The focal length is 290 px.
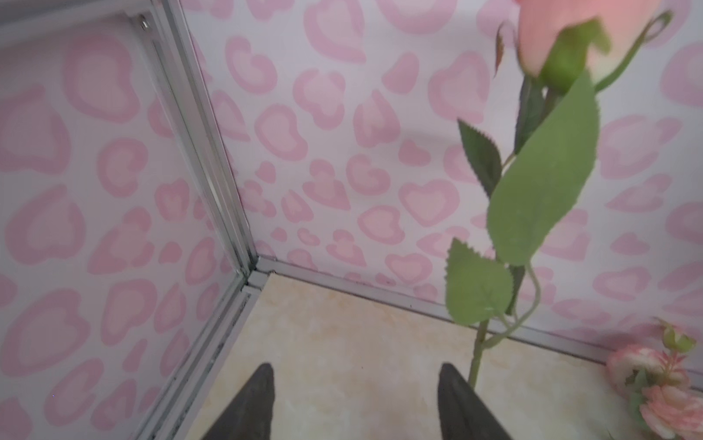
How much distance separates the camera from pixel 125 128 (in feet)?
0.979

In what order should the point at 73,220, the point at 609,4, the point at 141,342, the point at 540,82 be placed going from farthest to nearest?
the point at 141,342, the point at 73,220, the point at 540,82, the point at 609,4

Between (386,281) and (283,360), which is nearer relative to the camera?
(283,360)

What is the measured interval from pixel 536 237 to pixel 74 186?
360 millimetres

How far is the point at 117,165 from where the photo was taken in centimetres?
30.0

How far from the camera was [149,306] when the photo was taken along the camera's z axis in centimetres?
37.7

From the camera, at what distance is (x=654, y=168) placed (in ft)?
0.899

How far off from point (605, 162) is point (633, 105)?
5.3cm

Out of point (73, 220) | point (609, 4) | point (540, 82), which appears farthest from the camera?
point (73, 220)

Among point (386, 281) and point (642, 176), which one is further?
point (386, 281)

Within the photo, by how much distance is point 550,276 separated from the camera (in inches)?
15.54

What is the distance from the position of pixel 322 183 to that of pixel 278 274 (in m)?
0.211

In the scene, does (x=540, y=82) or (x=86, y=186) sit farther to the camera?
(x=86, y=186)

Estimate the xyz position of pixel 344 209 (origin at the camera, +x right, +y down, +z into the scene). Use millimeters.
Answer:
(-10, -14, 417)

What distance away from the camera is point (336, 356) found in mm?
425

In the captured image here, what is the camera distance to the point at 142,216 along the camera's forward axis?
34.1 centimetres

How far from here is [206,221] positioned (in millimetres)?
446

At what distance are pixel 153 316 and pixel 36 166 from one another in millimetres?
220

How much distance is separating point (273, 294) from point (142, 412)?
217mm

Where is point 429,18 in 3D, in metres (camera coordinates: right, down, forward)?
(0.067, -0.161, 0.244)

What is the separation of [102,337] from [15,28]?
280 millimetres

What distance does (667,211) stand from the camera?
0.971ft

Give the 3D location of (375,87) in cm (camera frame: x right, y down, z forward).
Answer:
(2.4, -12.6, 29.3)
